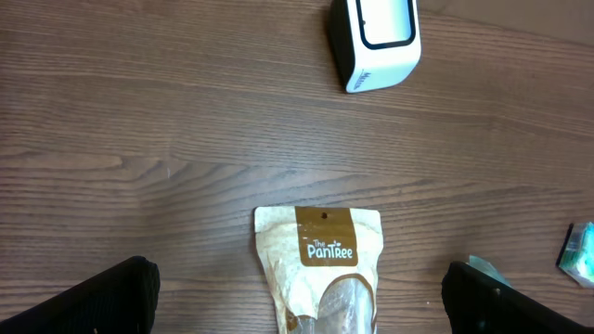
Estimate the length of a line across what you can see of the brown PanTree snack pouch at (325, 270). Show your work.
Real span ≈ 12.7 cm
Opposite edges: (264, 270), (376, 270)
Span in the image = 376 − 264 = 112 px
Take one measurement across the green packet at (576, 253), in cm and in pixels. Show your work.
Real span ≈ 7.8 cm
Opposite edges: (576, 224), (576, 279)
Span in the image = 279 − 224 = 55 px
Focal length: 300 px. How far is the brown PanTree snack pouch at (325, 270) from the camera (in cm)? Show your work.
Distance from the camera = focal length × real span ÷ span in the image = 300 × 12.7 ÷ 112 = 34.0 cm
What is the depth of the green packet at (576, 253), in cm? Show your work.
Distance from the camera = focal length × real span ÷ span in the image = 300 × 7.8 ÷ 55 = 42.5 cm
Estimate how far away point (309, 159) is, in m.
0.362
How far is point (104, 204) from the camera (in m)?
0.300
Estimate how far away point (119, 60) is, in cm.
33.0
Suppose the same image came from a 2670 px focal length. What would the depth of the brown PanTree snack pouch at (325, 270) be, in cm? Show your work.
Distance from the camera = focal length × real span ÷ span in the image = 2670 × 12.7 ÷ 112 = 302.8 cm
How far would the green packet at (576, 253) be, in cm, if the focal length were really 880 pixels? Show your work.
Distance from the camera = focal length × real span ÷ span in the image = 880 × 7.8 ÷ 55 = 124.8 cm
